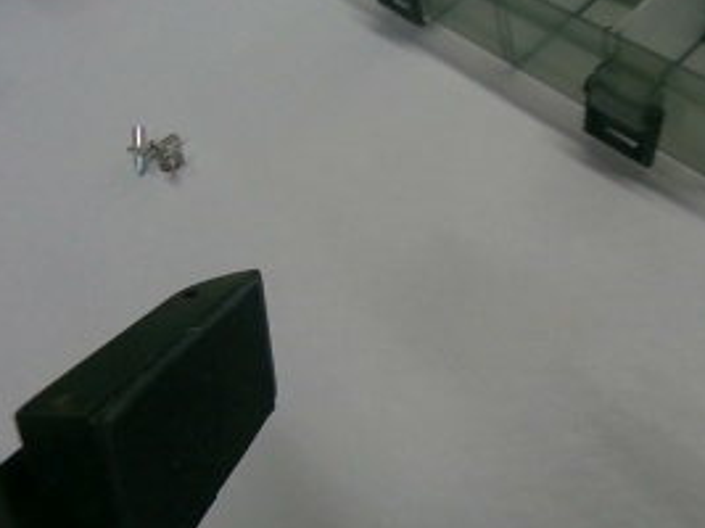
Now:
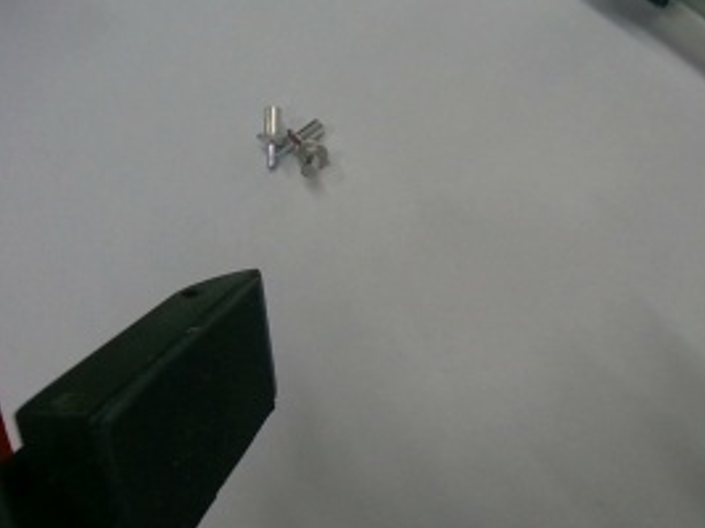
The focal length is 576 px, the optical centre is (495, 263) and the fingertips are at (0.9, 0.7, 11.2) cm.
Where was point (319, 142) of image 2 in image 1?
[177, 149]
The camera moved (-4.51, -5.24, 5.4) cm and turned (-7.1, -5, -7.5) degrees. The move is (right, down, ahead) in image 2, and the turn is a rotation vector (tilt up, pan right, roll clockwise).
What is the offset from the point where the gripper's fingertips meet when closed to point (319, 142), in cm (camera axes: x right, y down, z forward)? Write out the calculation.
In image 1: (177, 149)
Lens distortion: small
With the camera's turn undone = (177, 149) rotated by (7.1, 5, 7.5) degrees = (251, 42)
Shift in y = 42 - 142 = -100 px
Pixels from centre = 42 - 263 = -221 px
Depth = (focal length * move down - pixels from centre * move ahead) / shift = (576 * (-5.24) - (-221) * 5.4) / (-100) = (-3018.24 - (-1193.4)) / (-100) = -1824.84 / (-100) = 18.2 cm
Right of the camera = (x - centre x) * depth / focal length = (319 - 495) * 18.2 / 576 = -5.6 cm
Down from the camera = (y - centre y) * depth / focal length = (142 - 263) * 18.2 / 576 = -3.8 cm
From the fingertips = (right, down, depth) - fingertips = (-5.6, -3.8, 18.2) - (0.9, 0.7, 11.2) = (-6.5, -4.5, 7.0) cm
Between the fingers? no
